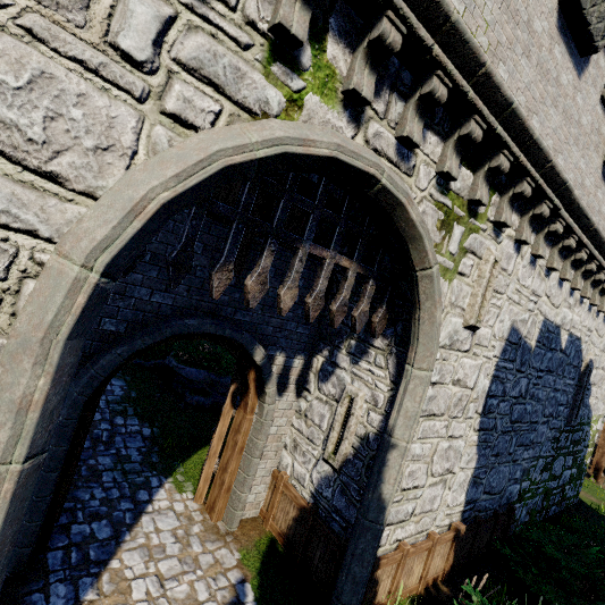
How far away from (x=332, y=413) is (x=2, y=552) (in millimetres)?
5142

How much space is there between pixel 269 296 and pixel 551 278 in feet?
22.7

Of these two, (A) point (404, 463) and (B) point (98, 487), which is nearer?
(A) point (404, 463)

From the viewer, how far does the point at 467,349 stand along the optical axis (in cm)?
680

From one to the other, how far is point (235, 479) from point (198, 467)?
6.92 ft

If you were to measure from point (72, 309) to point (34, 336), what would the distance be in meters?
0.29

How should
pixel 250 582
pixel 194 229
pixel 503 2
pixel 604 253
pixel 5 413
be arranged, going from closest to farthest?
pixel 5 413
pixel 194 229
pixel 503 2
pixel 250 582
pixel 604 253

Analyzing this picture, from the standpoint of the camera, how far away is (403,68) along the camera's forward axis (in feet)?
14.2

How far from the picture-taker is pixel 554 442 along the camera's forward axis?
11.4 m

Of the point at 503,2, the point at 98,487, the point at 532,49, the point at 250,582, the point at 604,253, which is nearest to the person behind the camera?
the point at 503,2

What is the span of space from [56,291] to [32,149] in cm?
100

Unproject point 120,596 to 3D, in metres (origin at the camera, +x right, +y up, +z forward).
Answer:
(-2.55, -4.14, 5.54)

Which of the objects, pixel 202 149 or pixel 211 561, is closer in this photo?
pixel 202 149

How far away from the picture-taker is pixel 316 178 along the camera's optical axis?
5112 mm

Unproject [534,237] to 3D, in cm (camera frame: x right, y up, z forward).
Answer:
(503, 141, 758)

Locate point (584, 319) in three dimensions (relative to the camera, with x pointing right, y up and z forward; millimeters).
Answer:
(8598, -505, 10752)

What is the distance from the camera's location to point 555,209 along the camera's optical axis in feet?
22.9

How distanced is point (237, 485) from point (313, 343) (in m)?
3.14

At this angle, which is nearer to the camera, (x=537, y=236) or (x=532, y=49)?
(x=532, y=49)

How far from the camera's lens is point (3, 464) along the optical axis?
2.75 metres

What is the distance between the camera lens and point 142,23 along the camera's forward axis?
8.94ft

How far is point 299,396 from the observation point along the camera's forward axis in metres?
8.03

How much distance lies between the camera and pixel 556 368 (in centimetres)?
1016
